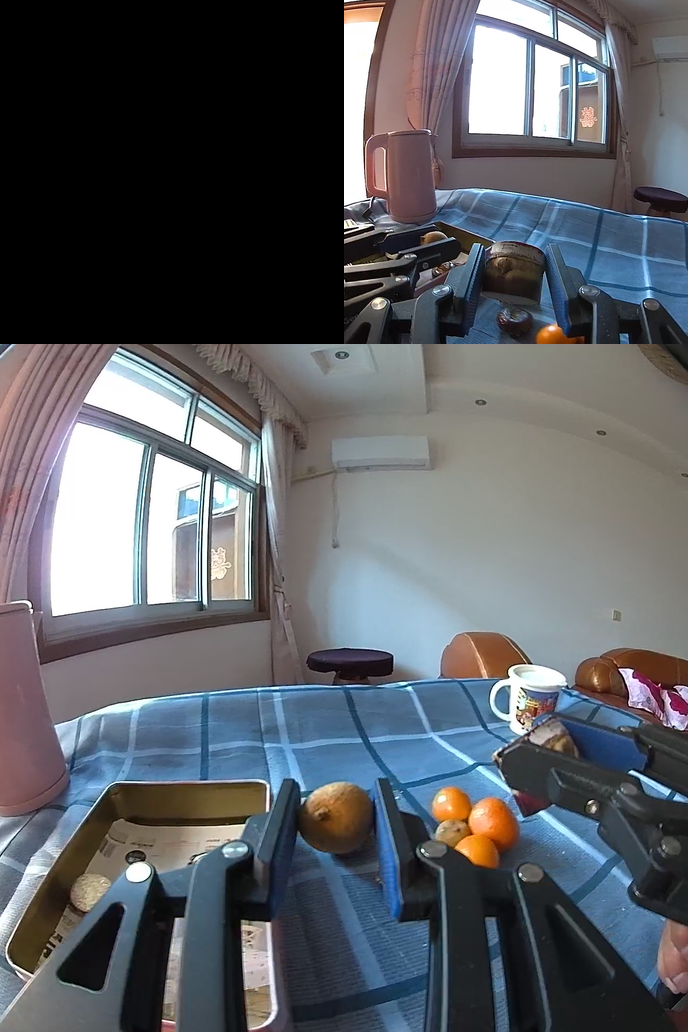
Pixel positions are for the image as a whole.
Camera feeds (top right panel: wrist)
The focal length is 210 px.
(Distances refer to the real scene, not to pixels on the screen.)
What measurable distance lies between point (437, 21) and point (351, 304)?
1358 mm

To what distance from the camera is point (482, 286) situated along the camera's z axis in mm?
97

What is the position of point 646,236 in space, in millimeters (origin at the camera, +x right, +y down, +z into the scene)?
(267, 124, 359)

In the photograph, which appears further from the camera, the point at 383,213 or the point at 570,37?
the point at 570,37

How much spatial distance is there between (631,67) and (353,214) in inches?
118.83

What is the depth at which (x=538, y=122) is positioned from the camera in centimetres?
173.9

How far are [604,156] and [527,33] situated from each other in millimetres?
1447

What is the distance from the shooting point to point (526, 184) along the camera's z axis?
1.611 metres

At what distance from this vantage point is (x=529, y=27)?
1540 millimetres

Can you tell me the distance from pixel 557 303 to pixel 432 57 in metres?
1.259

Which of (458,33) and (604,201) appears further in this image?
(604,201)

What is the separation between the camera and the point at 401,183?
0.468 metres

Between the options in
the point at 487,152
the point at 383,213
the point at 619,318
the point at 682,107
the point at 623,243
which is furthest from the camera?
the point at 682,107

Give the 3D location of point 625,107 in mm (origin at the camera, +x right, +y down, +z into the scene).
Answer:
(1227, -752, 2099)

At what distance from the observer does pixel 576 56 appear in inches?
71.95

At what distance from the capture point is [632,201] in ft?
7.284

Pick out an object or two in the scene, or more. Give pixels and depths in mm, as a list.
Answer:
- dark wrinkled fruit (514, 321): 174 mm
- orange (553, 340): 146 mm

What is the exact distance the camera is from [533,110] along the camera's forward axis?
1626mm
